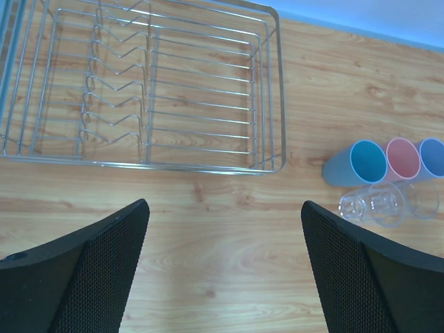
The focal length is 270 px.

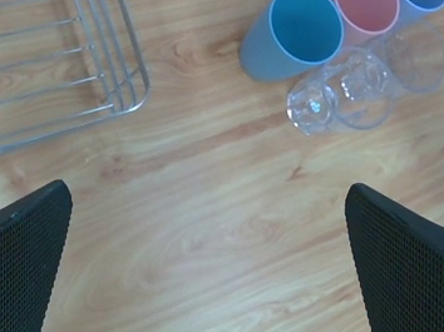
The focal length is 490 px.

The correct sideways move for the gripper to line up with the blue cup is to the right.
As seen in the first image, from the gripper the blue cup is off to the right.
